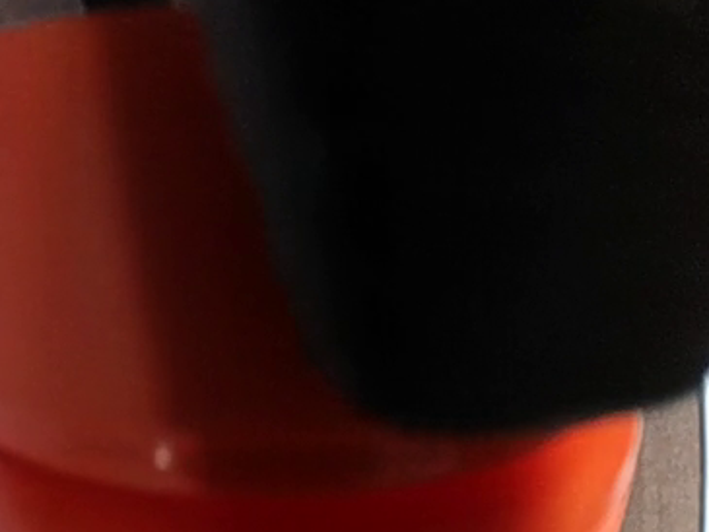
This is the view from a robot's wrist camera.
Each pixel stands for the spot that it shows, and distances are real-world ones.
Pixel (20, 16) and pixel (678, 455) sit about 0.697 m from each other.
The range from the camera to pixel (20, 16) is 0.598 m.
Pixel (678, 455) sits 0.285 m from the camera.
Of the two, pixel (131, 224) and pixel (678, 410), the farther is pixel (678, 410).
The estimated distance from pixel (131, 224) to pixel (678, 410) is 0.319 m.
